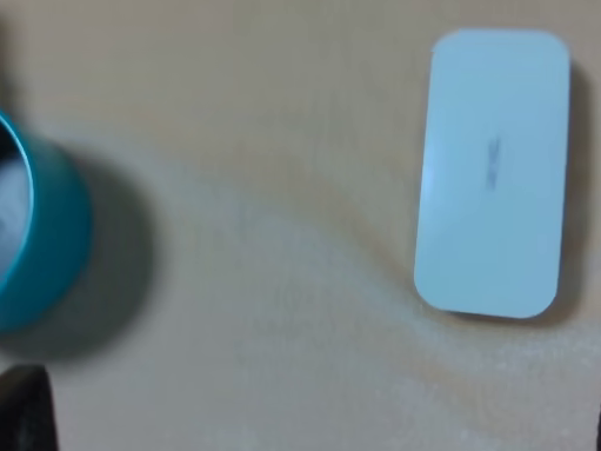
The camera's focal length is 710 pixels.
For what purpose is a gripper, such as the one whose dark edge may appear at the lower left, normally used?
Grasping and holding objects

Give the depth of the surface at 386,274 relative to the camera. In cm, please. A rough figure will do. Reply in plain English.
The surface at 386,274 has a depth from the camera of 35 centimetres.

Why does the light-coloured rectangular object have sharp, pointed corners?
Its corners are actually rounded.

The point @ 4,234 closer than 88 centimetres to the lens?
Yes

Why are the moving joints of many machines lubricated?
Lubrication reduces friction and wear between the moving parts.

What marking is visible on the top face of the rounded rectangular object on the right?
A small, dark, blurry smudge

